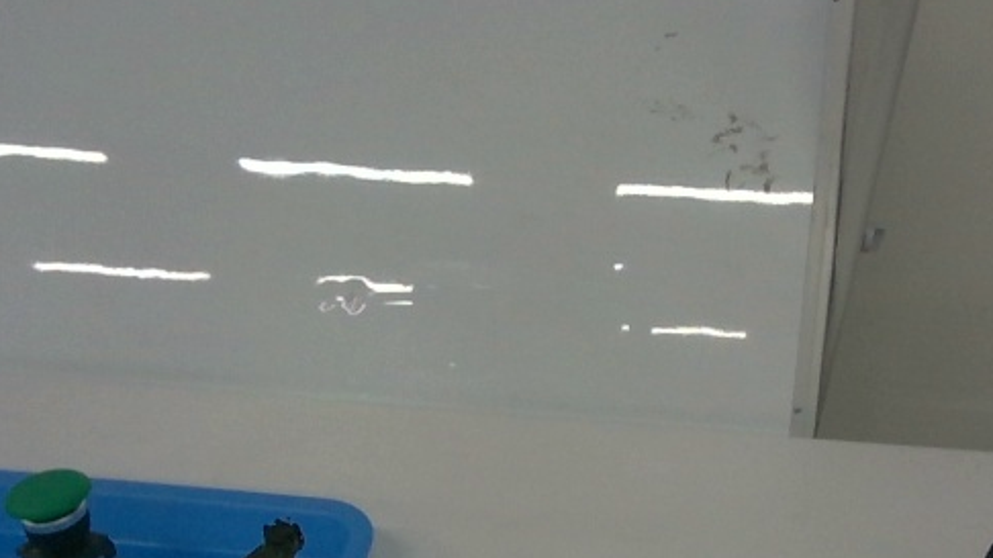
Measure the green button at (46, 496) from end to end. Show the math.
True span ≈ 3.8 cm
Opposite edges: (7, 496), (84, 496)
Apparent span = 84 − 7 = 77 px
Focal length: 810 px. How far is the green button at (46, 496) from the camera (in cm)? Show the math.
Distance = focal length × true span / apparent span = 810 × 3.8 / 77 = 40.0 cm
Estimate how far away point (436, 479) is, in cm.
56.3
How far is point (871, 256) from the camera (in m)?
0.642
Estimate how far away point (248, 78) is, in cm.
63.4
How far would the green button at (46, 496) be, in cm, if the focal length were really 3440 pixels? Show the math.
Distance = focal length × true span / apparent span = 3440 × 3.8 / 77 = 169.8 cm
